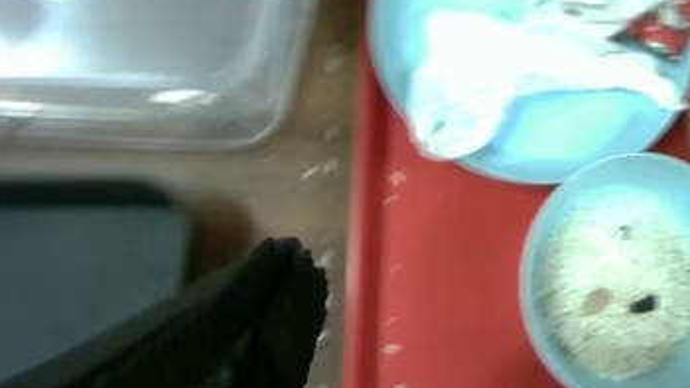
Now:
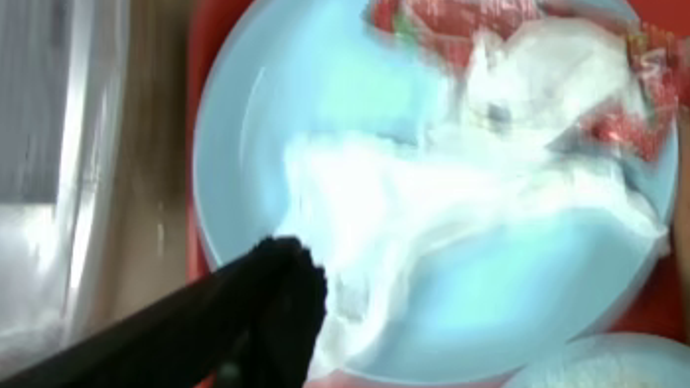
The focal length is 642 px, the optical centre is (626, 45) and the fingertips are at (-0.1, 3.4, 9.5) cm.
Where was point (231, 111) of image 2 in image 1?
out of view
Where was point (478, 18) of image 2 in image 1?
out of view
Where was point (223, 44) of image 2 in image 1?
out of view
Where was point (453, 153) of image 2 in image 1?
[541, 34]
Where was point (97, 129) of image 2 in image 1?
out of view
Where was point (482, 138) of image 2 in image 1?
[562, 27]
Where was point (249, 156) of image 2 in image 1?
[402, 18]
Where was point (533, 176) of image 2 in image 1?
[596, 57]
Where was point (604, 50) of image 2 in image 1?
out of view
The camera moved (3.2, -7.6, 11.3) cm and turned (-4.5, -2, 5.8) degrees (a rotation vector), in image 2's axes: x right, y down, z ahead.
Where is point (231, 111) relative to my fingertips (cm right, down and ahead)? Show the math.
Match in image 1: out of view, so can't triangulate
Estimated depth ≈ 25.0 cm
Right of the camera ≈ -15.6 cm
Down from the camera ≈ 2.6 cm
From the fingertips = (right, down, depth) - fingertips = (-15.6, 2.6, 25.0) - (-0.1, 3.4, 9.5) = (-15.5, -0.8, 15.5) cm
Between the fingers? no
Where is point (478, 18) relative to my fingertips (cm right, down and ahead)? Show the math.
Match in image 1: out of view, so can't triangulate
Estimated depth ≈ 26.4 cm
Right of the camera = (x - centre x) · depth / focal length = (478 - 626) · 26.4 / 642 = -6.1 cm
Down from the camera = (y - centre y) · depth / focal length = (18 - 45) · 26.4 / 642 = -1.1 cm
From the fingertips = (right, down, depth) - fingertips = (-6.1, -1.1, 26.4) - (-0.1, 3.4, 9.5) = (-6.0, -4.5, 16.9) cm
Between the fingers? no
